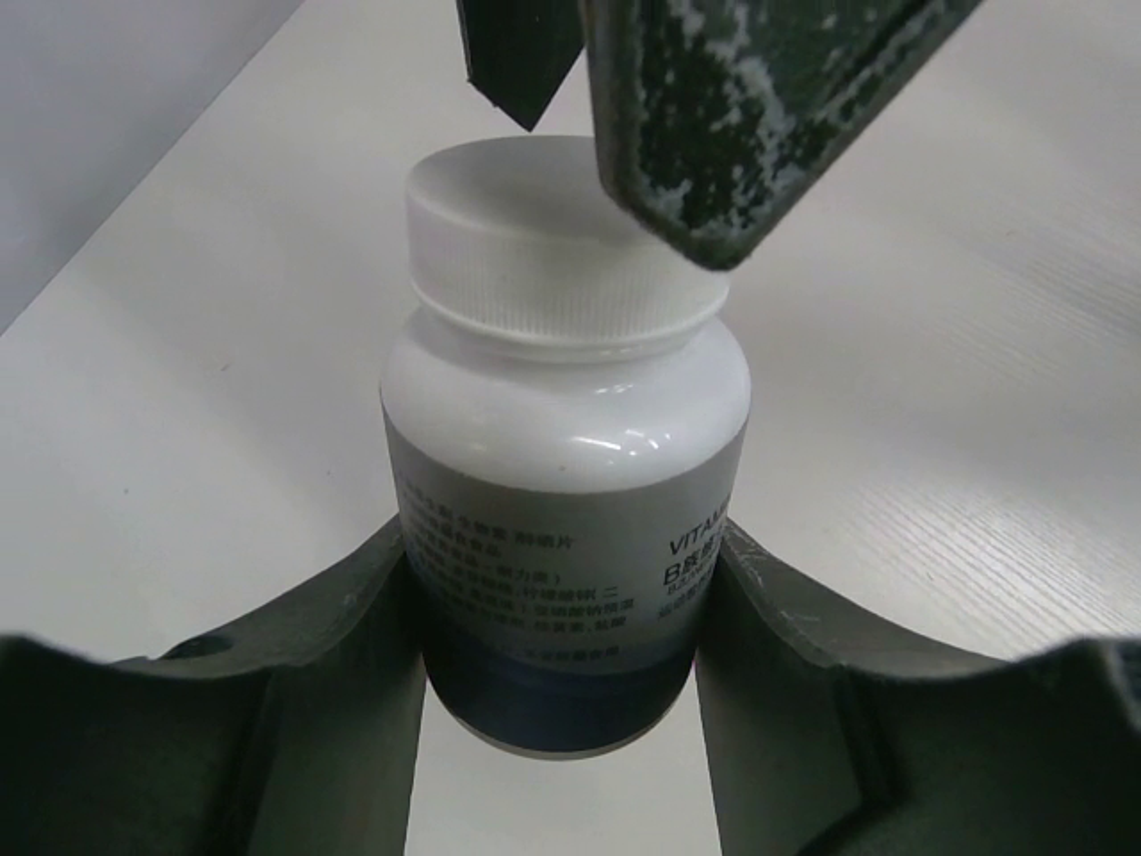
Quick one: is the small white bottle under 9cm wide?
Yes
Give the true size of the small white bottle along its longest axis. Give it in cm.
9cm
